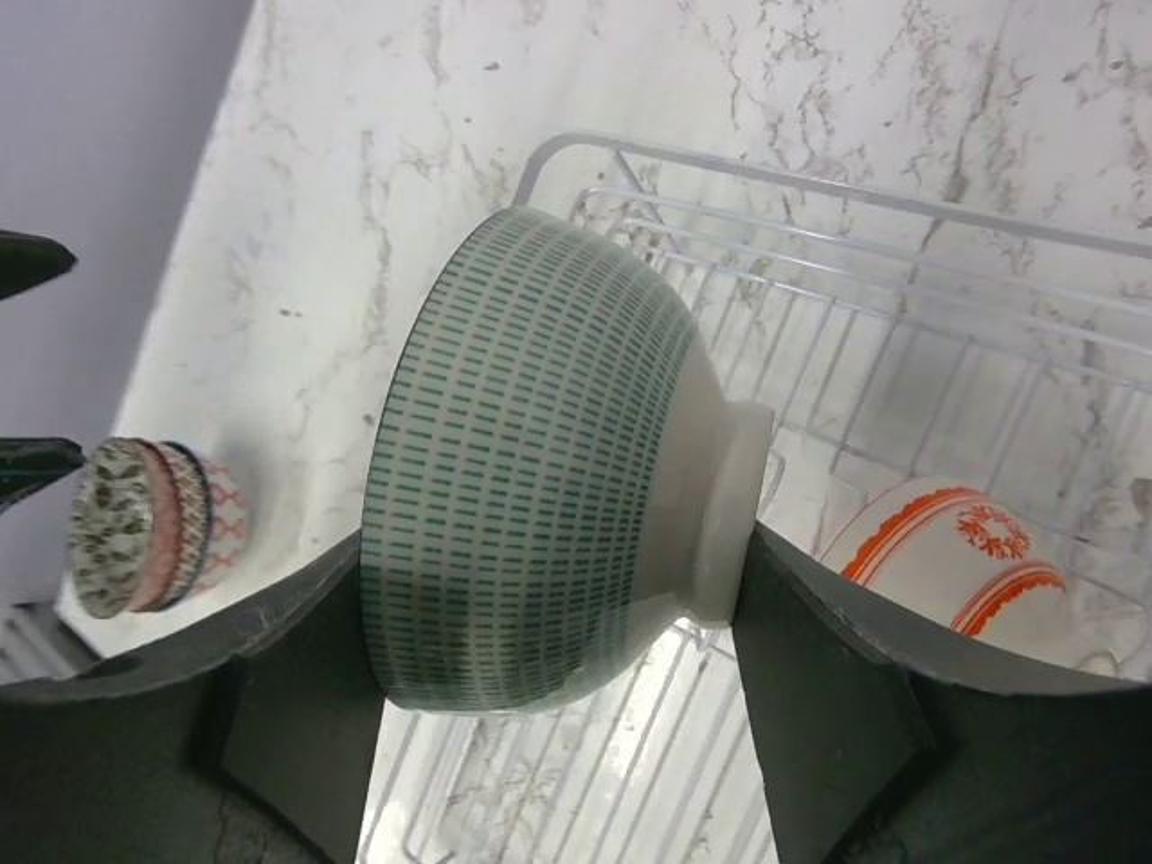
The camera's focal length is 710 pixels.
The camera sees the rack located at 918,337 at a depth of 32.4 cm.
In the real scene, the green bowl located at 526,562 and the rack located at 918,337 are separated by 27.8 cm, point to point.
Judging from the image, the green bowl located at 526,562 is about 9.1 cm long.
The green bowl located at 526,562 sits 11.2 cm from the camera.
